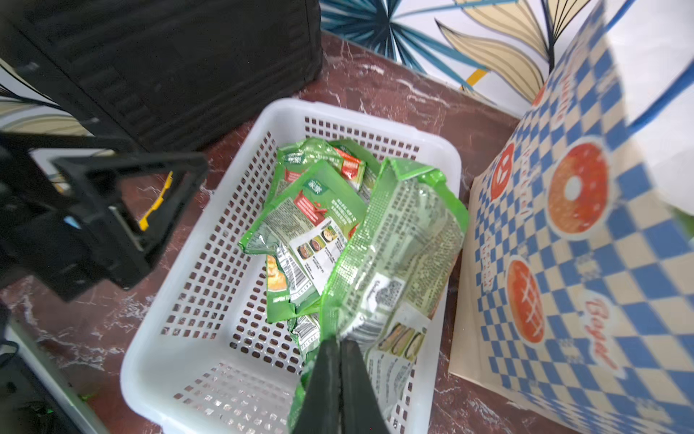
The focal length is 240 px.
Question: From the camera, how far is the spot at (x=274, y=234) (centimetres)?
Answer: Around 28.6 centimetres

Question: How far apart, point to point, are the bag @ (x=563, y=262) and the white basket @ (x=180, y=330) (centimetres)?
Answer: Around 33.4 centimetres

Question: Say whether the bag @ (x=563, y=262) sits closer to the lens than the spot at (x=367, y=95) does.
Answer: Yes

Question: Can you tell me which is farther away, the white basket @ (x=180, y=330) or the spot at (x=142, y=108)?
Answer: The spot at (x=142, y=108)

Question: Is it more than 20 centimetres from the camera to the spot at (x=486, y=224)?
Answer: Yes

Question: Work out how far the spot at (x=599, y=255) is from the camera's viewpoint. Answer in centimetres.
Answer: Around 11.5 centimetres

